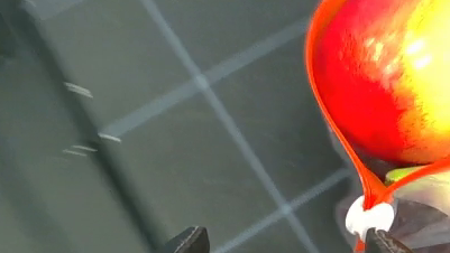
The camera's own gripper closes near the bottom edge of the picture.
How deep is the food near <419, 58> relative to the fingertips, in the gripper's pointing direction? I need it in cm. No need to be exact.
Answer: 4
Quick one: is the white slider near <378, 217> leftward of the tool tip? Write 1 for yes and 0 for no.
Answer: 0
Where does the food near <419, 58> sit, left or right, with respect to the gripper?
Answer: right
